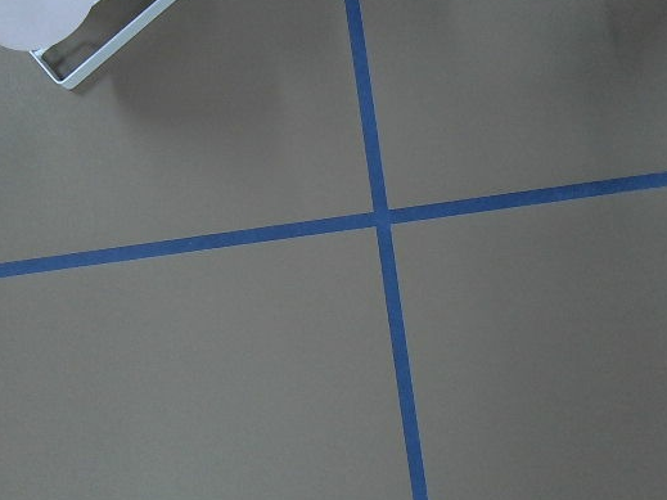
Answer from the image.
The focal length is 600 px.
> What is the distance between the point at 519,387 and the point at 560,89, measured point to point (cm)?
20.3cm
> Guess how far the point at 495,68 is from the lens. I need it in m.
0.406m
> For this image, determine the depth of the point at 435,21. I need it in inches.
16.0in
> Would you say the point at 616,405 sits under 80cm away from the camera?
Yes
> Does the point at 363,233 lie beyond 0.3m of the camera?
Yes
